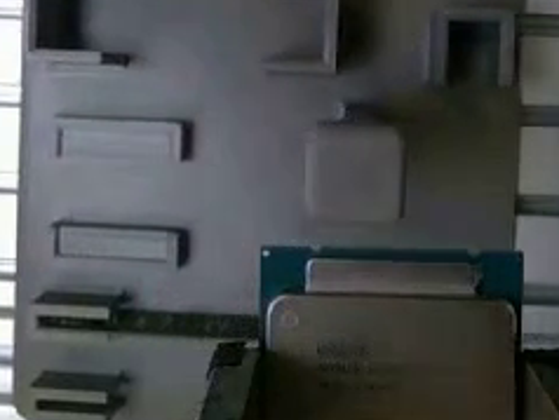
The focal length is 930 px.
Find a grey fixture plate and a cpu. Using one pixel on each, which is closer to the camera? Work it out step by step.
Grey fixture plate: at (273, 66), depth ~ 37.1 cm
Cpu: at (388, 393), depth ~ 15.7 cm
Comparison: 15.7 < 37.1
Closer: cpu
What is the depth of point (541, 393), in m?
0.143
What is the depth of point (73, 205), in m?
0.408
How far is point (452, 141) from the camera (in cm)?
40.1
